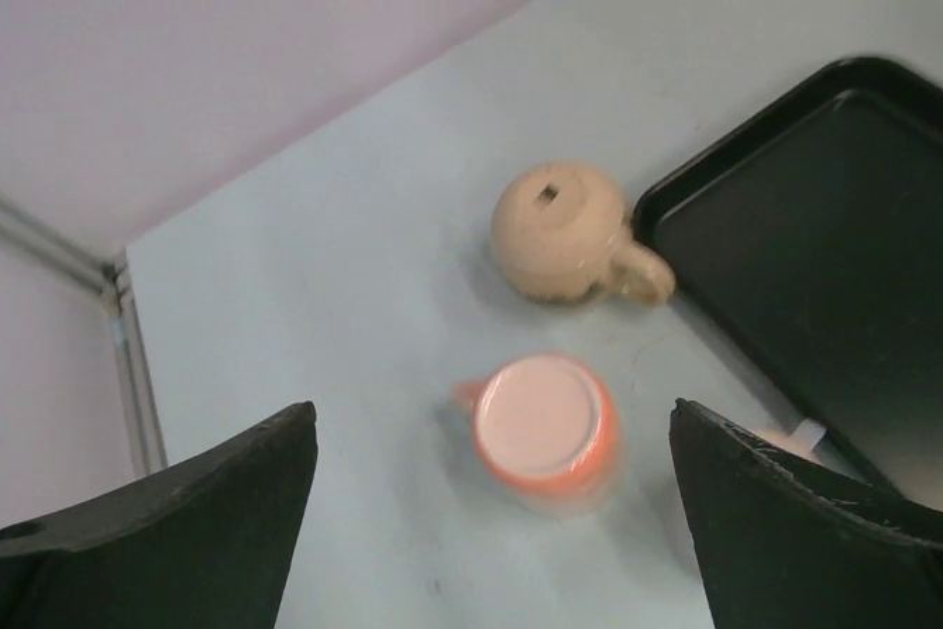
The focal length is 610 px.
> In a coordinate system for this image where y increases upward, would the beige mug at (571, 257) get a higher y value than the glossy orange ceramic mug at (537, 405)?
Yes.
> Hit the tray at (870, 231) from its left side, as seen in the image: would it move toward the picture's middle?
No.
